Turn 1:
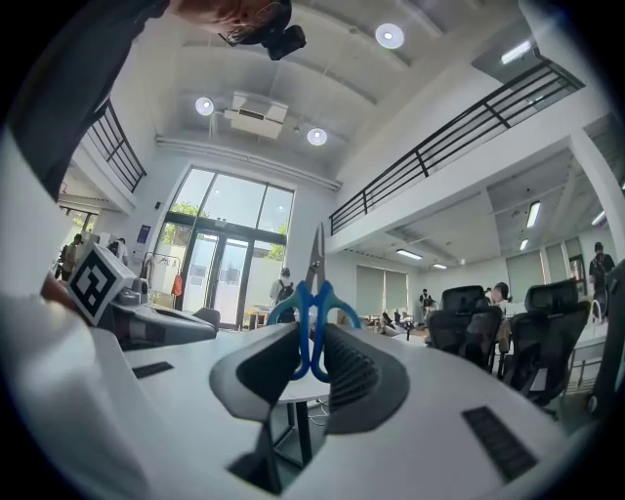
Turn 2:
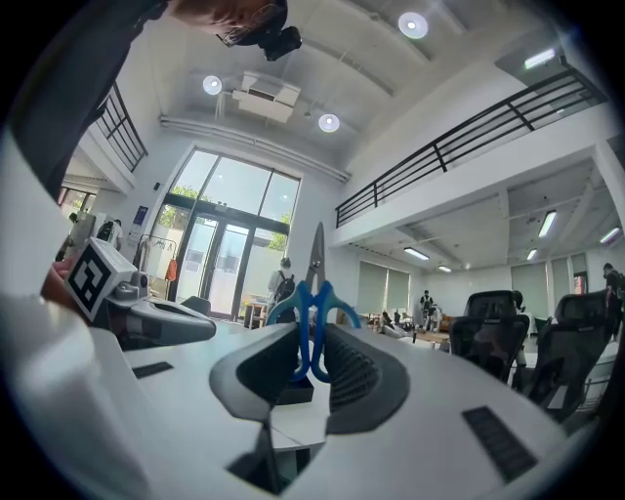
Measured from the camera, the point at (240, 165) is 12.7 feet away.
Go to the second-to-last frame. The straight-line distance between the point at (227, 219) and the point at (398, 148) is 15.4 feet.
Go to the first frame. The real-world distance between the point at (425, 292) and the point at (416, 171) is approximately 18.3 feet.
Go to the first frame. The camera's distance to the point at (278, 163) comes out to 13.6 feet.
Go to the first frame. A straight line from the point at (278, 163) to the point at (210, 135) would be 7.8 feet long.
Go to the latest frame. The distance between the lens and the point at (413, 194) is 6.7 feet.
